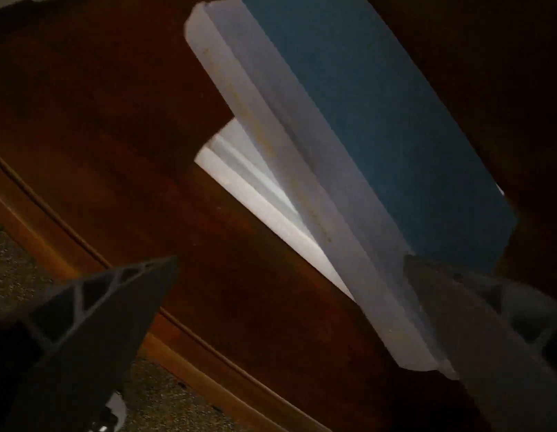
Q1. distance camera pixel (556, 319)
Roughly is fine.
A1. ~6 centimetres

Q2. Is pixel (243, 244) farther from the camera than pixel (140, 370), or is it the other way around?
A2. pixel (140, 370)

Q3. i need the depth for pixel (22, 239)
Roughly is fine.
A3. ~17 centimetres

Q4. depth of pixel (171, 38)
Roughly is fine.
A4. ~22 centimetres

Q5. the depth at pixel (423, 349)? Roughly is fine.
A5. ~18 centimetres

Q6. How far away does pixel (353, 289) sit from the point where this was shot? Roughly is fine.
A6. ~20 centimetres

